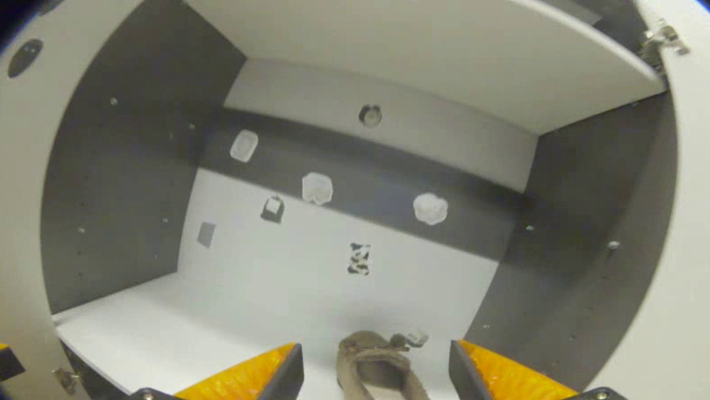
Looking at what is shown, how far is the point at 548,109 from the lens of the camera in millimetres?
296

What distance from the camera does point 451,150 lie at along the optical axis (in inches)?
15.54

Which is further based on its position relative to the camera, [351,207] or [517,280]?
[351,207]

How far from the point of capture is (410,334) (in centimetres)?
38.8

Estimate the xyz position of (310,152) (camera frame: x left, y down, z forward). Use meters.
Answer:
(0.067, -0.081, 0.422)

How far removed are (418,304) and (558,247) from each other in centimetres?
22.7

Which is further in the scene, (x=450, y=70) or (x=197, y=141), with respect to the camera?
(x=197, y=141)

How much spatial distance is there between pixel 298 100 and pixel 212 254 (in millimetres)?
319

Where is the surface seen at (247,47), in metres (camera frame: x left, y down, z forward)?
(0.179, -0.289, 0.387)

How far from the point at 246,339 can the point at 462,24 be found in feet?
1.61

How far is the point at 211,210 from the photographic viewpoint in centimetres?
43.7

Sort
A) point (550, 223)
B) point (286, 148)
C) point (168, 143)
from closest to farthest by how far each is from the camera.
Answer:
point (550, 223), point (168, 143), point (286, 148)

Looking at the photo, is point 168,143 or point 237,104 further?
point 237,104

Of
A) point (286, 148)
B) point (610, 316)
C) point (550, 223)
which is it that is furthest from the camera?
point (286, 148)

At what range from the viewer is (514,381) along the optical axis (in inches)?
3.22

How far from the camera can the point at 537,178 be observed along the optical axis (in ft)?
1.13

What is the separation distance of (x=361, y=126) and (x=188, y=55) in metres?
0.28

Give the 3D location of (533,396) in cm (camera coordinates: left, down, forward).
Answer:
(-6.6, 8.1, 6.6)

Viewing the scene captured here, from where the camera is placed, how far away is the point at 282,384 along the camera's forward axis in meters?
0.10

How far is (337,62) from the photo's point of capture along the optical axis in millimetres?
391

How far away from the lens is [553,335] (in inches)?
7.21

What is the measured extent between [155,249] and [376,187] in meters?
0.36

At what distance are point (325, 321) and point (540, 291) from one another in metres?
0.31
